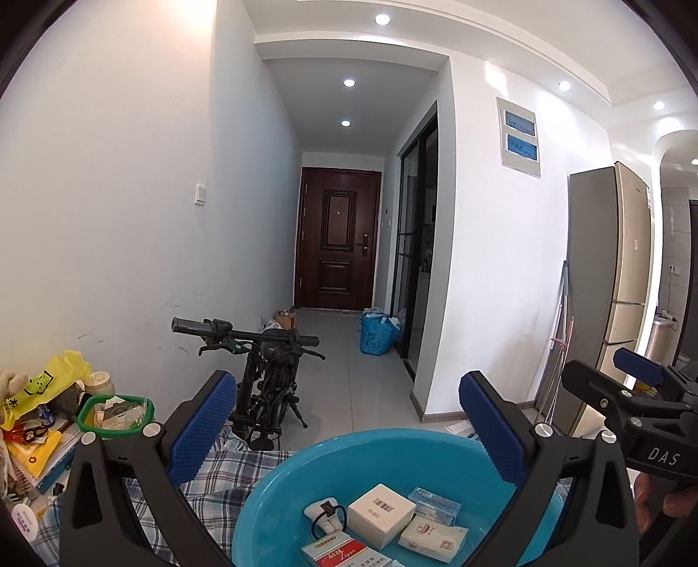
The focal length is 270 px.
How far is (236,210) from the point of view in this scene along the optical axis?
149.8 centimetres

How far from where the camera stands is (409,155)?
255.3 centimetres

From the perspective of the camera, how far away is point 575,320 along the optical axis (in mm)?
1279

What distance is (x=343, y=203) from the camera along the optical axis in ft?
12.607

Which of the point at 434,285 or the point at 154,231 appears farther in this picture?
the point at 434,285

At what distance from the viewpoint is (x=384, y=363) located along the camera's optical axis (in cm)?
244.5

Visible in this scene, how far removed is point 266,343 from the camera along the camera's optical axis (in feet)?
2.370

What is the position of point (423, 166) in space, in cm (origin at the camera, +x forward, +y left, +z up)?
(212.5, -66.4, 113.7)

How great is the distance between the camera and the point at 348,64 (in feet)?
4.672

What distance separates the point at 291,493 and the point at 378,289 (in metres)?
3.536

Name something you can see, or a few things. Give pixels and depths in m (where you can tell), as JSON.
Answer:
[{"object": "yellow bag", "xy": [52, 383]}, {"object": "green tub", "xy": [115, 415]}, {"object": "blue basin", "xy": [278, 489], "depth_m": 0.222}, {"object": "checked cloth", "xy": [218, 484], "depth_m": 0.267}]

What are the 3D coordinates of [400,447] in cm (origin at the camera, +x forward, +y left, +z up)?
(32.1, -7.1, -20.9)

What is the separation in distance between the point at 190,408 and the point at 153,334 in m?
0.950

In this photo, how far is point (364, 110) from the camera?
2.234 meters

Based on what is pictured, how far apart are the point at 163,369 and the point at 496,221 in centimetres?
177.4

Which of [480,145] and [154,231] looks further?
[480,145]

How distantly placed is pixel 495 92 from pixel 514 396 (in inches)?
81.85

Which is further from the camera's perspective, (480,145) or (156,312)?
(480,145)
